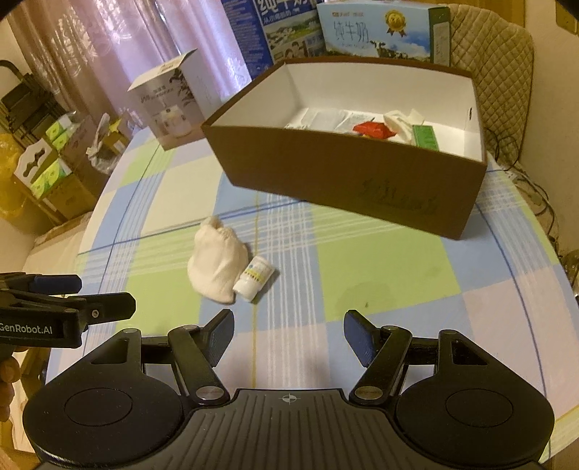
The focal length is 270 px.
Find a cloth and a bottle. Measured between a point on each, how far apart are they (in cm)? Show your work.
Cloth: at (216, 265), depth ≈ 29.4 cm
Bottle: at (256, 274), depth ≈ 28.7 cm
Difference in the image plane ≈ 4.7 cm
Depth difference = 29.4 - 28.7 = 0.7 cm
Distance = √(difference in the image plane² + depth difference²) = √(4.7² + 0.7²) = 4.8 cm
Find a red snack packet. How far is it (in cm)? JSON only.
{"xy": [372, 129], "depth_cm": 36.5}
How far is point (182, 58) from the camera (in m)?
0.398
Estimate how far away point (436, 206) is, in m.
0.249
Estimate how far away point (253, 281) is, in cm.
28.5
